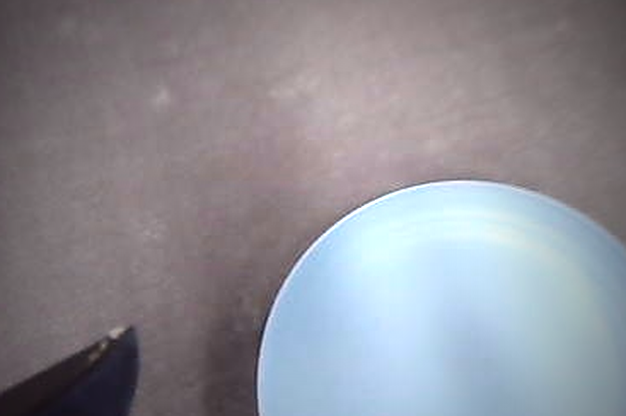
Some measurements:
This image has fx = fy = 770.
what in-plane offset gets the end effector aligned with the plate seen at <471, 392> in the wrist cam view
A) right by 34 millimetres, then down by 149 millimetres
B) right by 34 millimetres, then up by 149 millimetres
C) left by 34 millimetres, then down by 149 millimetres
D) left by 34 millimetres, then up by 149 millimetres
A
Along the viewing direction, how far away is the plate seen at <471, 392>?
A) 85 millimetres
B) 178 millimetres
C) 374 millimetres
C
